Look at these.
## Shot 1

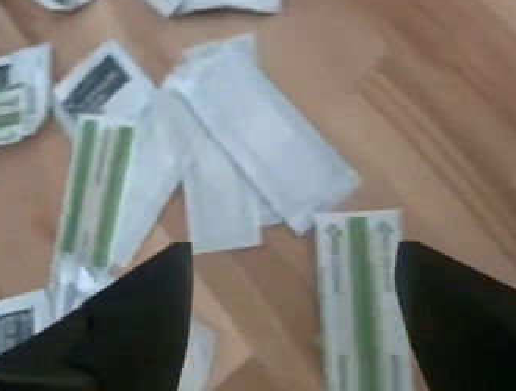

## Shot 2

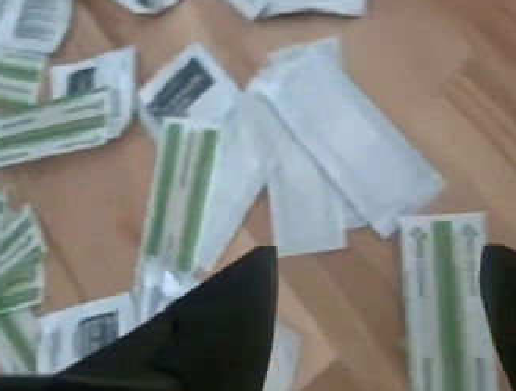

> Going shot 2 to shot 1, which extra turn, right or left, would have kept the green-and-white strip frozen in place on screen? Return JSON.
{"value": "left"}
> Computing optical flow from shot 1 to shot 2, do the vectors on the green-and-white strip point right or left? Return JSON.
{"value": "right"}
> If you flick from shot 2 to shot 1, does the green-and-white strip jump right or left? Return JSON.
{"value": "left"}
